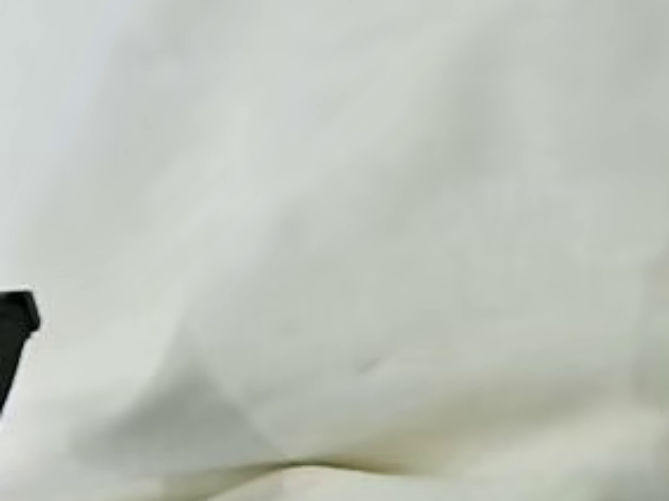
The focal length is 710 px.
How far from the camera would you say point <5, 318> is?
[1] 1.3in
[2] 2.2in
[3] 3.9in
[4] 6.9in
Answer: 3
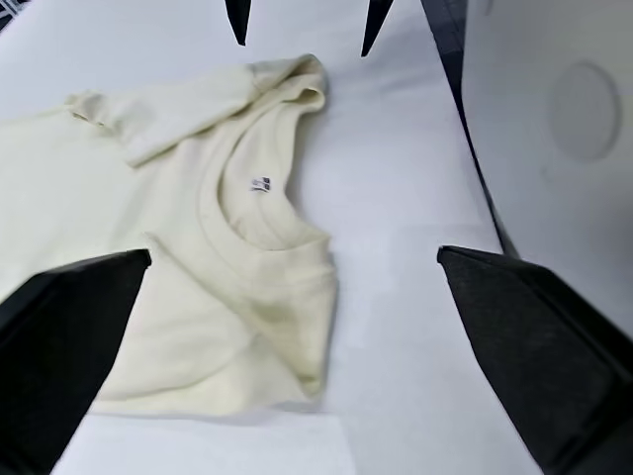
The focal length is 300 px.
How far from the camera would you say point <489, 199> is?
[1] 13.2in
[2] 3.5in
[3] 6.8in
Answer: 3
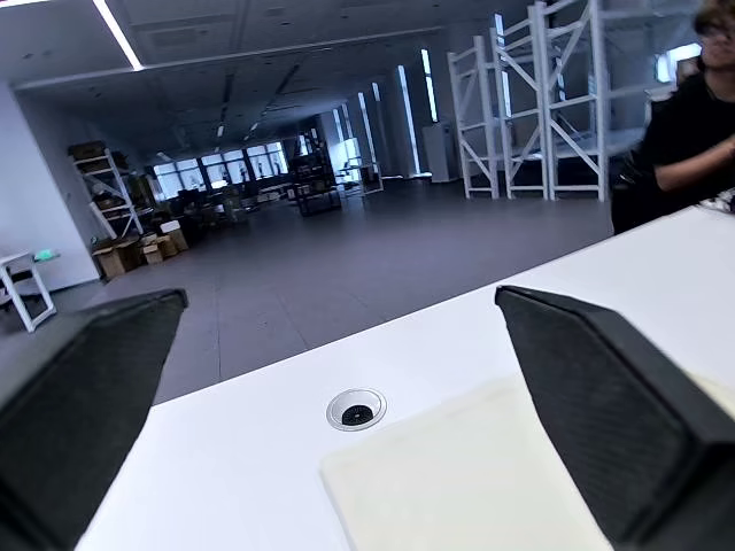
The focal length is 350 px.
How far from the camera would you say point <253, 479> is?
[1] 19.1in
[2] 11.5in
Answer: 2
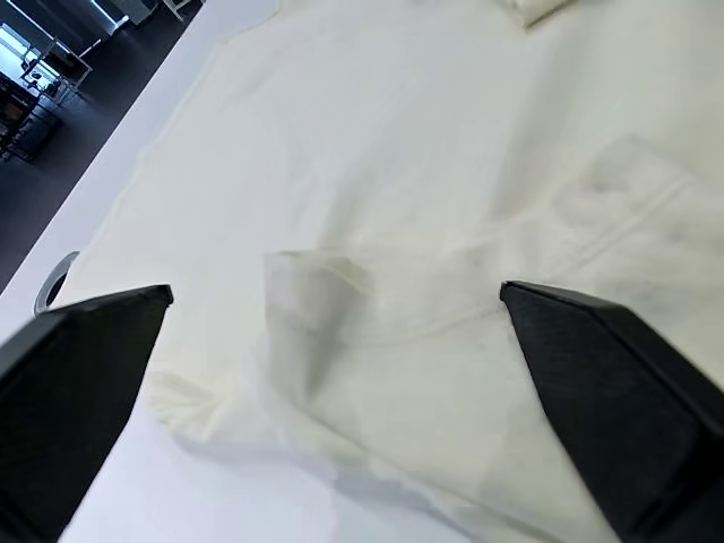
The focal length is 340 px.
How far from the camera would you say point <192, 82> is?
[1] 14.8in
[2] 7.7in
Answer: 1
